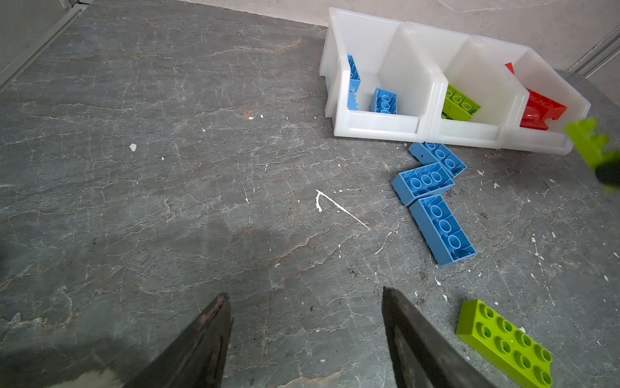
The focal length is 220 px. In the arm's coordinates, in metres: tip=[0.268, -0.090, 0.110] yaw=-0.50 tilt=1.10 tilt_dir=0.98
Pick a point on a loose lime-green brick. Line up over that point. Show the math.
Loose lime-green brick: at (503, 343)
Spot straight below the gripper: (287, 328)
Gap right in the picture ~ 0.174 m
Gap up in the picture ~ -0.011 m
Picture right, in the arm's axes = (cos(yaw), sin(yaw)) = (cos(-0.50), sin(-0.50)) = (0.878, -0.479)
Picture up, in the arm's axes = (-sin(yaw), cos(yaw)) = (0.479, 0.878)
Move = gap right * picture right + gap up * picture up = 0.174 * (0.878, -0.479) + (-0.011) * (0.479, 0.878) = (0.148, -0.093) m
Target = tip + move = (0.268, -0.090) + (0.148, -0.093) = (0.416, -0.183) m
Length of the move = sqrt(0.148**2 + (-0.093)**2) = 0.175 m
Already lined up (within 0.02 m)? 0.175 >= 0.02, so no
